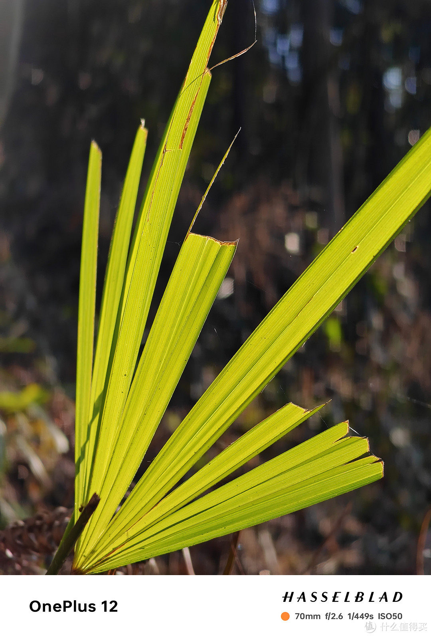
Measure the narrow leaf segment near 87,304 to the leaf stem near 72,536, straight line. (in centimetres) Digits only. 12
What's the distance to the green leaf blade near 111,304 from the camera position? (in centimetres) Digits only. 25
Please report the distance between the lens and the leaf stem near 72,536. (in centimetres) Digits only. 23
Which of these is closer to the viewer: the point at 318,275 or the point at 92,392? point at 318,275
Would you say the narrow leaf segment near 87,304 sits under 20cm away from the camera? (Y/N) N
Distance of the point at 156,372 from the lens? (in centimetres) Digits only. 22
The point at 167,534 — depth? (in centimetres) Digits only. 23
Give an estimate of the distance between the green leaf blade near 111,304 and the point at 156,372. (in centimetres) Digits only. 5
